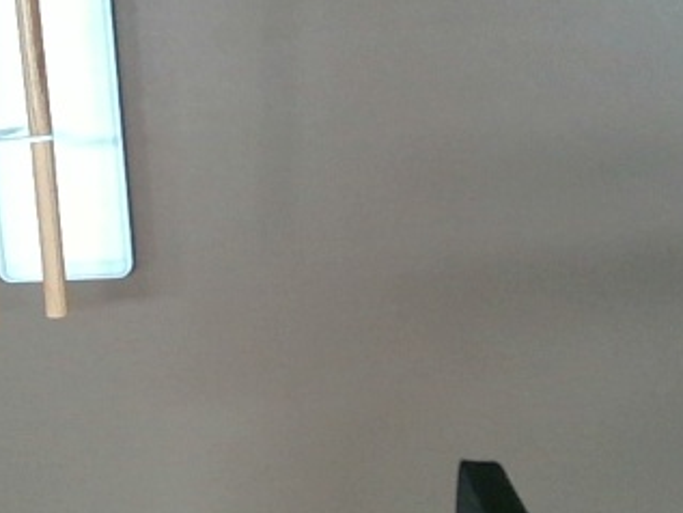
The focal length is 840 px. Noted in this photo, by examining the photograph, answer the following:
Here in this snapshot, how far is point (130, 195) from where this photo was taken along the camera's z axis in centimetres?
63.1

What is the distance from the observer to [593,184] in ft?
2.110

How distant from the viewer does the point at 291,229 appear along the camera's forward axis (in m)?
0.642

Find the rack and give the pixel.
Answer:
(50, 132)

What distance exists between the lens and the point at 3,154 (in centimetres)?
61.4

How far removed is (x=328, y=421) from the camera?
676mm

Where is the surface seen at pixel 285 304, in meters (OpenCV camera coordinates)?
(-0.045, 0.037, 0.654)

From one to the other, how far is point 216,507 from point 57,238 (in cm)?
26.5

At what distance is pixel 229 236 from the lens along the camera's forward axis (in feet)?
2.103

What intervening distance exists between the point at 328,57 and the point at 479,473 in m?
0.498

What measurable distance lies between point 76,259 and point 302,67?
22.8 centimetres

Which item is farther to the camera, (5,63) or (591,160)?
(591,160)

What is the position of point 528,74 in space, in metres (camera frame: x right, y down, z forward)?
(0.137, -0.135, 0.624)

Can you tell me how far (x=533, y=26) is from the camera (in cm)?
61.6

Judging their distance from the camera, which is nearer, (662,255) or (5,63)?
(5,63)

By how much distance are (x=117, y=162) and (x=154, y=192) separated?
0.036 m

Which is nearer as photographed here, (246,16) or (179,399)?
(246,16)

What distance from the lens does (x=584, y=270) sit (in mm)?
657
